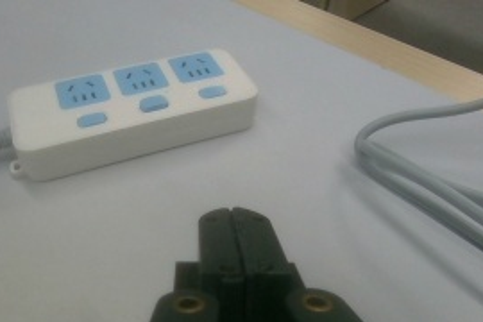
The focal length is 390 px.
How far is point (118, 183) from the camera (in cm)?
25.6
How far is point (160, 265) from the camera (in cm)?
21.9
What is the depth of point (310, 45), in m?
0.36
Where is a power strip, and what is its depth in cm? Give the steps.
Location: (95, 120)
Endpoints: (13, 138), (252, 85)
Span in pixels = √((252 - 13)² + (138 - 85)²) = 245 px
Actual span ≈ 16.3 cm
Depth = focal length · actual span / span in pixels = 390 · 16.3 / 245 = 25.9 cm
